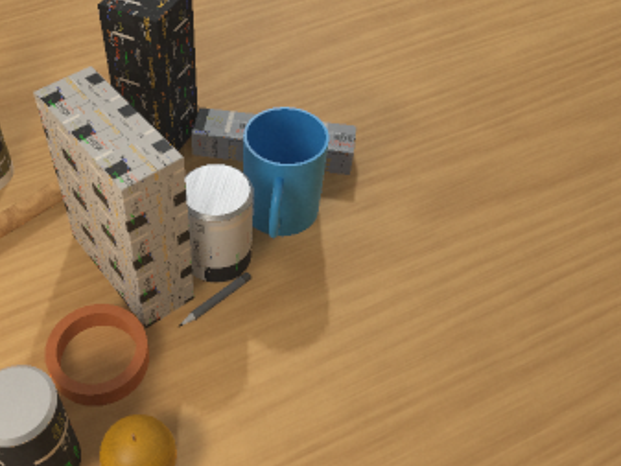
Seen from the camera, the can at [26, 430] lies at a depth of 50 cm.
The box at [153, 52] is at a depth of 72 cm.
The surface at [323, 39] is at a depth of 101 cm.
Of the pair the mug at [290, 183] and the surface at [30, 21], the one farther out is the surface at [30, 21].
